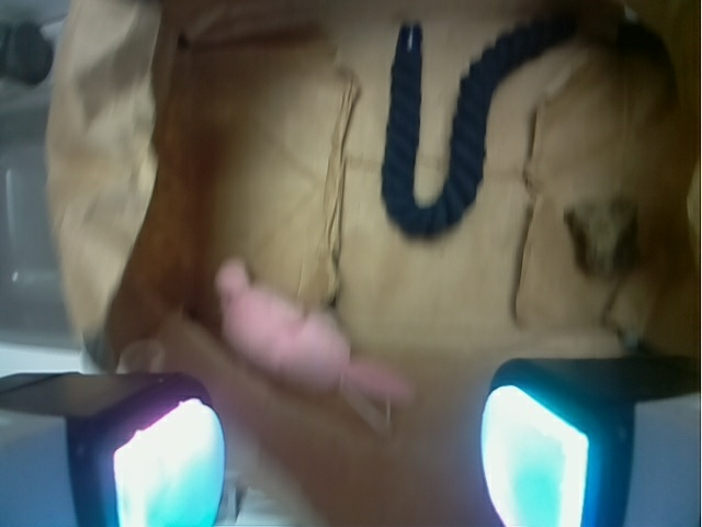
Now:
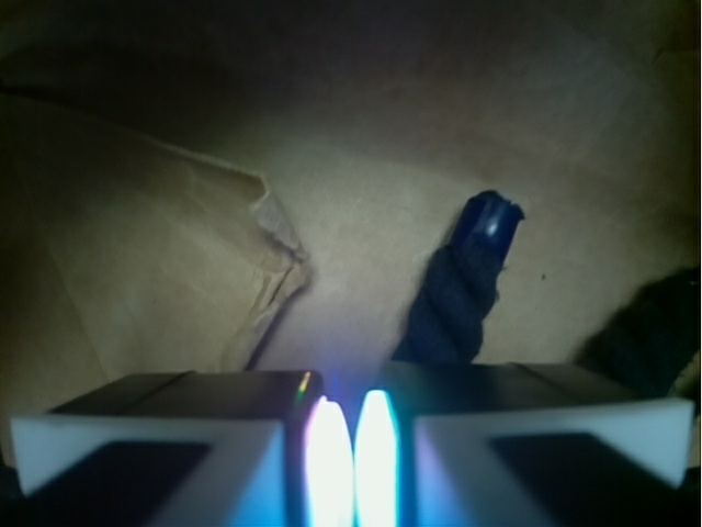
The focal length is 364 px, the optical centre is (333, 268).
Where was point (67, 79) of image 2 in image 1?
[229, 35]
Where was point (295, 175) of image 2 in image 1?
[343, 47]
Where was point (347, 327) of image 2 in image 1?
[381, 105]
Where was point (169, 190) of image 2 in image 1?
[293, 70]
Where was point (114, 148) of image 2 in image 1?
[263, 60]
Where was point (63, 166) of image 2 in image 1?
[242, 75]
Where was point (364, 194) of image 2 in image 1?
[374, 46]
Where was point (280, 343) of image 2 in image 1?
[356, 119]
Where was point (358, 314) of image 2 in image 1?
[385, 98]
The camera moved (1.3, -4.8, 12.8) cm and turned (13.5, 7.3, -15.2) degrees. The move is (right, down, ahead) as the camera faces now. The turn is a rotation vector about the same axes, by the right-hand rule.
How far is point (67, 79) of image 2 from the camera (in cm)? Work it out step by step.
Match in image 1: (229, 35)
Lens distortion: too large to triangulate
Depth by eye ≈ 8.4 cm
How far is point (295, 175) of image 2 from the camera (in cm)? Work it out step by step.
Match in image 1: (343, 47)
Lens distortion: small
With the camera's turn undone = (343, 47) rotated by (-13.5, -7.3, 15.2) degrees = (339, 154)
Shift in x = 339 − 295 = 44 px
Pixels from centre = 339 − 333 = 6 px
Depth = (focal length × move right − pixels from centre × move ahead) ÷ shift = (364 × 1.3 − 6 × 12.8) ÷ 44 = (473.2 − 76.8) ÷ 44 = 396.4 ÷ 44 = 9.0 cm
